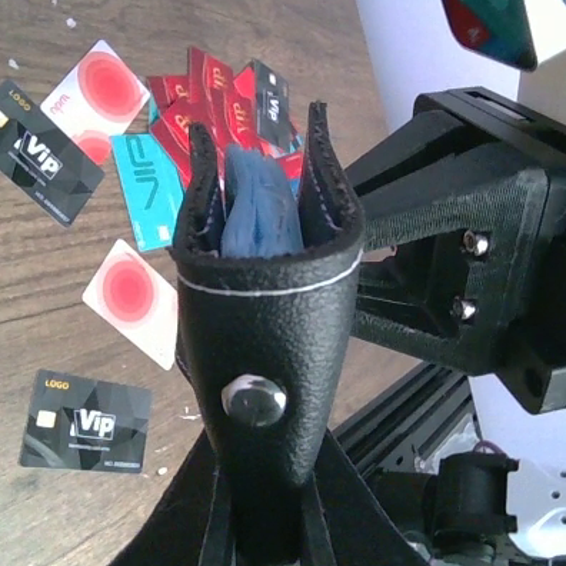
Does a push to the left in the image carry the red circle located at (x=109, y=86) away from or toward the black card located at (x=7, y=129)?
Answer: toward
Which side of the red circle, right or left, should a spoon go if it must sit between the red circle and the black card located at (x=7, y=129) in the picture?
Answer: left
